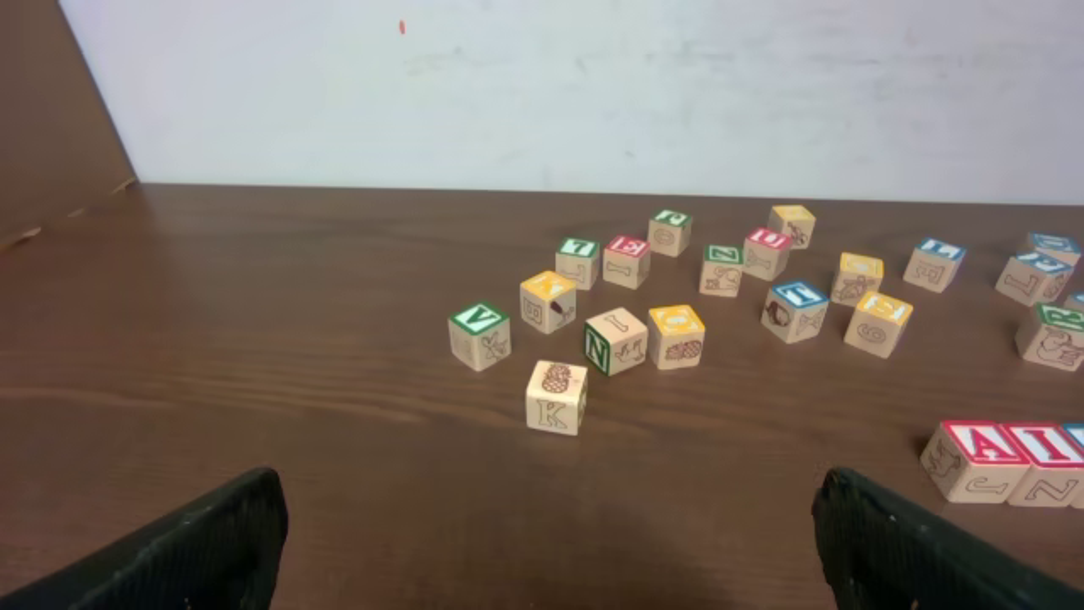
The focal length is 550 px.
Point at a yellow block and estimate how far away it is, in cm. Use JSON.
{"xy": [878, 305], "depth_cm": 37.3}
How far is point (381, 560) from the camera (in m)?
0.257
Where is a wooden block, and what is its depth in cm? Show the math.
Position in the image: (559, 380)
Edge pixels: (551, 430), (561, 363)
Span in pixels = √((561 - 551)² + (430 - 363)²) = 68 px
Actual span ≈ 3.9 cm
Depth = focal length × actual span / span in pixels = 550 × 3.9 / 68 = 31.5 cm
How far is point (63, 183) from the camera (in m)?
0.566
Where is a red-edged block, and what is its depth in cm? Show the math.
Position in the image: (1052, 483)
Edge pixels: (1043, 422), (1043, 505)
Span in pixels = 505 - 422 = 83 px
Actual span ≈ 4.1 cm
Depth = focal length × actual span / span in pixels = 550 × 4.1 / 83 = 27.2 cm
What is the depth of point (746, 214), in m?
0.564
